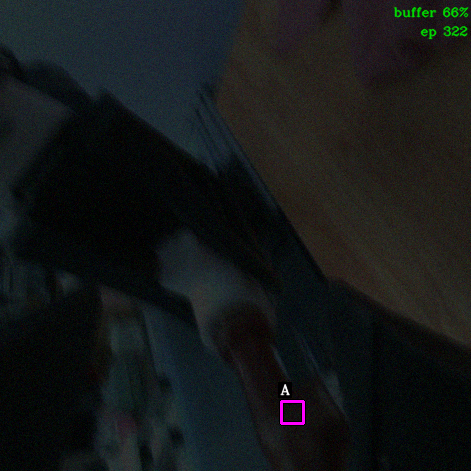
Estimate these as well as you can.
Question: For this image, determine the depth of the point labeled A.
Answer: 161 millimetres.

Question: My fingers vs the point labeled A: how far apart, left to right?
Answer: Right by 31 millimetres.

